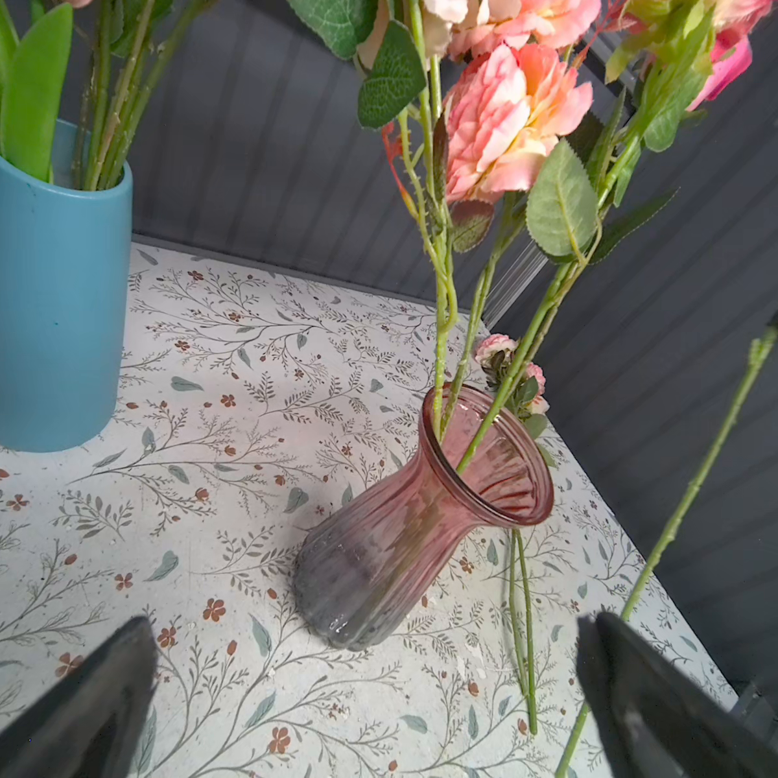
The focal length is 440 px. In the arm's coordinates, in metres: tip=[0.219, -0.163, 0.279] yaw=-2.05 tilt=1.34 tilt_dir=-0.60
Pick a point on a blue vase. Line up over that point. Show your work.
Blue vase: pixel (47, 247)
Going straight down, the gripper lands: below the image
Offset right in the image ~ -0.151 m
Offset up in the image ~ 0.188 m
Image right, in the arm's axes = (cos(yaw), sin(yaw)) = (cos(-2.05), sin(-2.05)) = (-0.461, -0.887)
Image up, in the arm's axes = (-sin(yaw), cos(yaw)) = (0.887, -0.461)
Move = offset right * image right + offset up * image up = -0.151 * (-0.461, -0.887) + 0.188 * (0.887, -0.461) = (0.236, 0.047) m
Target = tip + move = (0.219, -0.163) + (0.236, 0.047) = (0.455, -0.116) m
Length of the move = sqrt(0.236**2 + 0.047**2) = 0.241 m
Lined up before moving (within 0.02 m)? 0.241 >= 0.02, so no
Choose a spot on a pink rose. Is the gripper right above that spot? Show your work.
Pink rose: pixel (518, 101)
Going straight down, the gripper lands: below the image
Offset right in the image ~ 0.031 m
Offset up in the image ~ 0.187 m
Image right, in the arm's axes = (cos(yaw), sin(yaw)) = (cos(-2.05), sin(-2.05)) = (-0.461, -0.887)
Image up, in the arm's axes = (-sin(yaw), cos(yaw)) = (0.887, -0.461)
Move = offset right * image right + offset up * image up = 0.031 * (-0.461, -0.887) + 0.187 * (0.887, -0.461) = (0.152, -0.114) m
Target = tip + move = (0.219, -0.163) + (0.152, -0.114) = (0.371, -0.277) m
Length of the move = sqrt(0.152**2 + (-0.114)**2) = 0.190 m
Lined up (within 0.02 m)? 0.190 >= 0.02, so no
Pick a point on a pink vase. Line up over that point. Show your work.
Pink vase: pixel (376, 555)
Going straight down, the gripper lands: below the image
Offset right in the image ~ 0.091 m
Offset up in the image ~ 0.118 m
Image right, in the arm's axes = (cos(yaw), sin(yaw)) = (cos(-2.05), sin(-2.05)) = (-0.461, -0.887)
Image up, in the arm's axes = (-sin(yaw), cos(yaw)) = (0.887, -0.461)
Move = offset right * image right + offset up * image up = 0.091 * (-0.461, -0.887) + 0.118 * (0.887, -0.461) = (0.063, -0.135) m
Target = tip + move = (0.219, -0.163) + (0.063, -0.135) = (0.282, -0.298) m
Length of the move = sqrt(0.063**2 + (-0.135)**2) = 0.149 m
Lined up before moving (within 0.02 m)? 0.149 >= 0.02, so no
